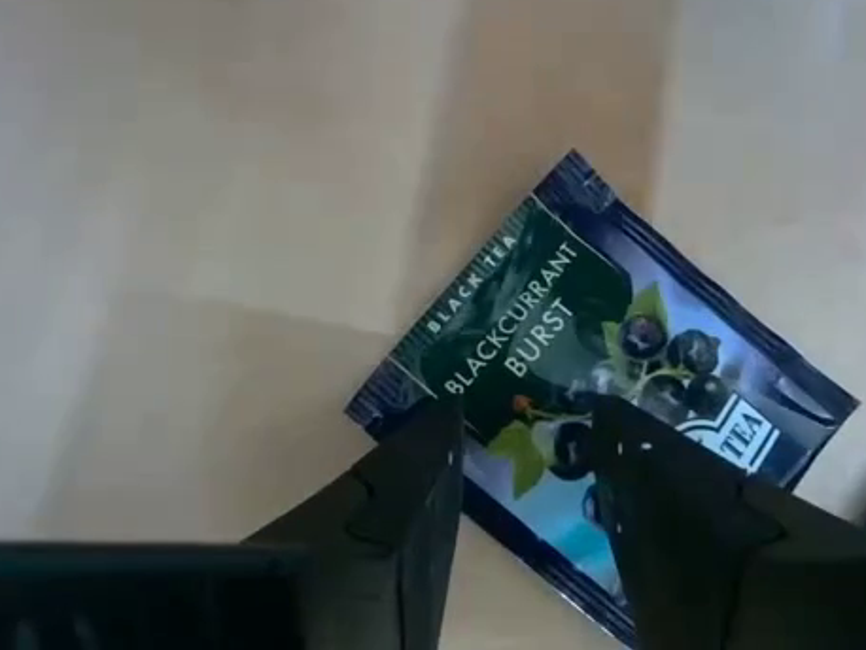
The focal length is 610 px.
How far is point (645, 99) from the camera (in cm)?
12.6
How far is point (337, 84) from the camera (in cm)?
11.3
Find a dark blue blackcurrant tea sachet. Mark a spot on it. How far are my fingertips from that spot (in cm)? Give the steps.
Where the fingertips would meet: at (533, 425), depth ≈ 11.0 cm
Dark blue blackcurrant tea sachet: at (577, 314), depth ≈ 11.2 cm
Ahead = object depth - fingertip depth = 11.2 - 11.0 = 0.2 cm
Right of the fingertips ≈ 0.8 cm
Down from the fingertips ≈ -2.0 cm
Total distance = √(ahead² + right² + down²) = √(0.2² + 0.8² + (-2.0)²) = 2.2 cm
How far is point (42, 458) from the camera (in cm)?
9.3
